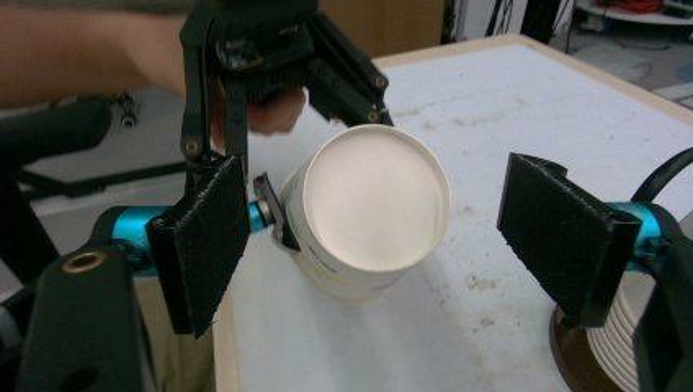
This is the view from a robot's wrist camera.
How far is the surface at 425,138 from where the picture was taken?
Options: 15.8 inches | 8.5 inches
Answer: 15.8 inches
depth of the surface at 468,218
Options: 12.1 inches | 18.9 inches | 29.5 inches
Answer: 12.1 inches
Which would the camera see as farther away: the surface at 430,18 or the surface at 599,342?
Options: the surface at 599,342 | the surface at 430,18
Answer: the surface at 430,18
Give me the direct distance from the surface at 128,115 to the surface at 232,28.
Options: 76.2 inches | 40.2 inches | 21.3 inches
Answer: 76.2 inches
